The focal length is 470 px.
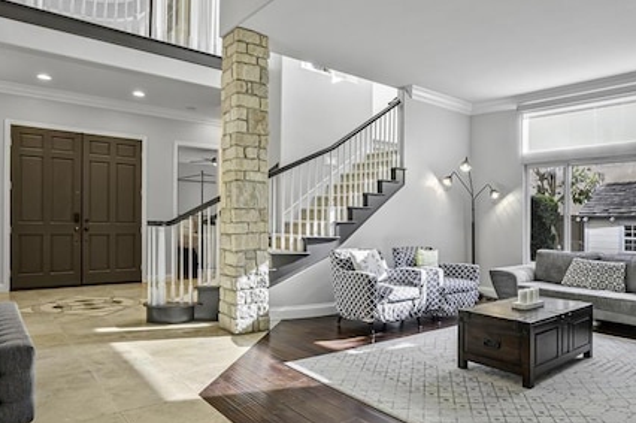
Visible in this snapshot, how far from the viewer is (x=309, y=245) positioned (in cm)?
570

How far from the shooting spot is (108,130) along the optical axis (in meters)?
8.32

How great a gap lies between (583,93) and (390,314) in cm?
406

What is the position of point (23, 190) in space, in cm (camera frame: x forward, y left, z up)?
(768, 446, 31)

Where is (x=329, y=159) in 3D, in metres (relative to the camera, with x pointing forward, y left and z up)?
(6.66, -0.18, 0.73)

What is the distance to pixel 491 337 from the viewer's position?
135 inches

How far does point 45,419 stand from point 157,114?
21.5ft

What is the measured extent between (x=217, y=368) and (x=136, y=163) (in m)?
5.68

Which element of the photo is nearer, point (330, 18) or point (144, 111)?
point (330, 18)

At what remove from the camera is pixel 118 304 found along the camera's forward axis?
6.52 metres

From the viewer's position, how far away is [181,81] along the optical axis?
676 cm

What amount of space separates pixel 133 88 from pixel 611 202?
23.1 feet

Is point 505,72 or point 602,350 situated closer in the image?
point 602,350

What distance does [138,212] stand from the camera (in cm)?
859

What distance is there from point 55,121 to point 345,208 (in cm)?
494

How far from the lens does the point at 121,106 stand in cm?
833

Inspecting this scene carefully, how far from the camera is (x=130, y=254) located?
853 centimetres

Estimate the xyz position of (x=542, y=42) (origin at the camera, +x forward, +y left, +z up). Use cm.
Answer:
(474, -235, 176)

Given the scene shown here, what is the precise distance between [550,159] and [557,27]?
2503 millimetres

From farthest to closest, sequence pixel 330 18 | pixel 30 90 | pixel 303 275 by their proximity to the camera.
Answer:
pixel 30 90 > pixel 303 275 > pixel 330 18

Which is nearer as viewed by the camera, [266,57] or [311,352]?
[311,352]

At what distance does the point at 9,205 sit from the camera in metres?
7.55

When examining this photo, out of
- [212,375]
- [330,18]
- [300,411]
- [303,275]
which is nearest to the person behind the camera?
[300,411]
